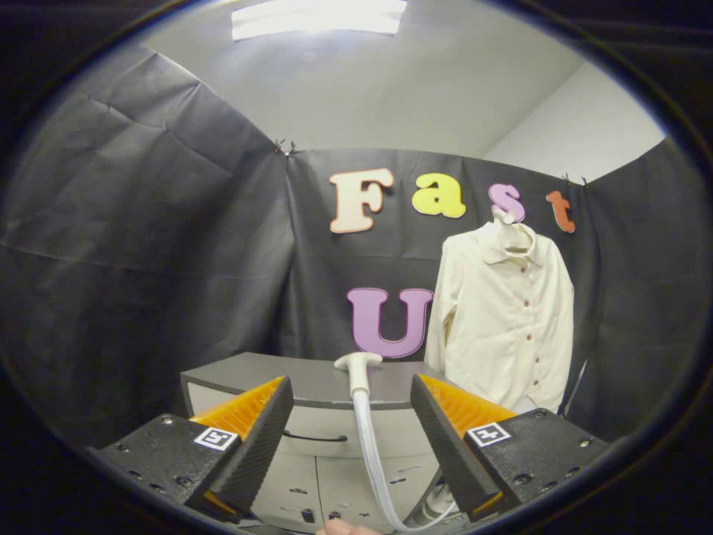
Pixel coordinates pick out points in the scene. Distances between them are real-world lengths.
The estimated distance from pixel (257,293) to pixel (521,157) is 244 cm.
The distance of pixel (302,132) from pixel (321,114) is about 31 cm.
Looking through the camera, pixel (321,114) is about 178 cm away.
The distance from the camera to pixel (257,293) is 71 cm.
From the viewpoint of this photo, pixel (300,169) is 100 cm away.
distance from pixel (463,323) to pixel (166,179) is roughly 82 cm
